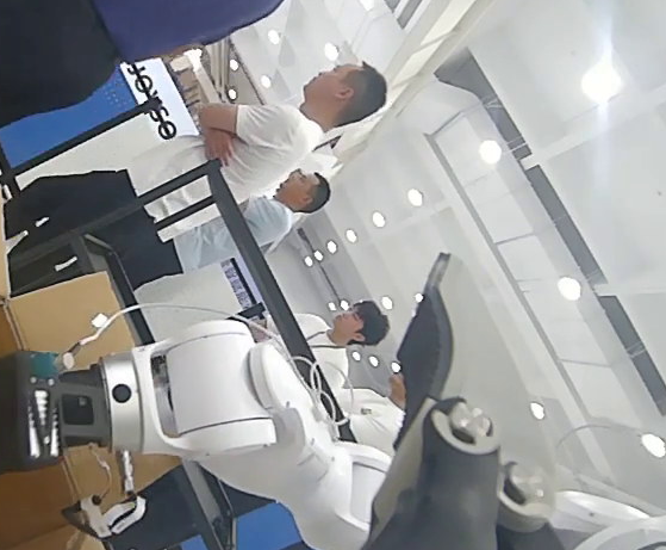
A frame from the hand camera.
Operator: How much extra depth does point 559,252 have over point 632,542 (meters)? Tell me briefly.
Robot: Roughly 5.91 m farther from the camera.
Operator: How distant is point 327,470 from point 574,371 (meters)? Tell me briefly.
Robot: Estimated: 6.65 m.
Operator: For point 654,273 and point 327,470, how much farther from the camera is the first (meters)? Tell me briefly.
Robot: Just about 5.37 m.
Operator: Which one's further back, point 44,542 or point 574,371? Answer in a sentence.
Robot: Point 574,371 is the farther one.
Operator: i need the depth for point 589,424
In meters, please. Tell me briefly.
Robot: Around 6.63 m.
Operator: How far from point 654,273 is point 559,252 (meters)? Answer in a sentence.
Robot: They're about 0.84 m apart.
